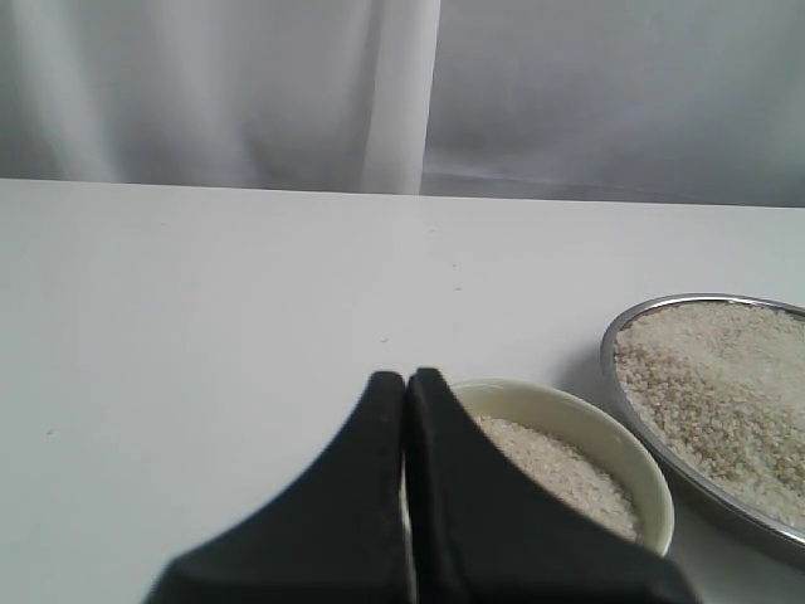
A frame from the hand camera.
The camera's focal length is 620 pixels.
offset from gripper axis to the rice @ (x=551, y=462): Right: 0.08 m; down: 0.13 m
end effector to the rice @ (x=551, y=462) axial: 0.17 m
